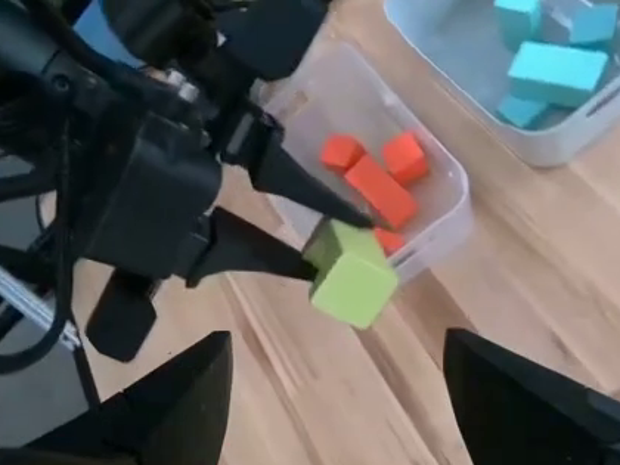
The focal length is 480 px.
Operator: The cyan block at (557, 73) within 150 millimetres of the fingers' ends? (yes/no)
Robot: no
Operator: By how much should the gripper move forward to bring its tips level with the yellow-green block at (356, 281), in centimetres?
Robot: It's 9.6 centimetres.
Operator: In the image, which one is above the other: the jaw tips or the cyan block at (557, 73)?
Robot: In the image, the cyan block at (557, 73) is above the jaw tips.
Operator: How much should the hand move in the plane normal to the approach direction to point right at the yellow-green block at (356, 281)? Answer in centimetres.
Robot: Move 1.4 centimetres right and 2.3 centimetres down.
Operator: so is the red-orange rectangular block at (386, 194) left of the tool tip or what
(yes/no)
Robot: no
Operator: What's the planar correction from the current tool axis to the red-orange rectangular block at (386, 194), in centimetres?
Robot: Move 6.4 centimetres right and 3.1 centimetres down.
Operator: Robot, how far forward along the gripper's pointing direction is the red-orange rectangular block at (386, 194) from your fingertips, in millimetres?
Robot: The red-orange rectangular block at (386, 194): 314 millimetres.
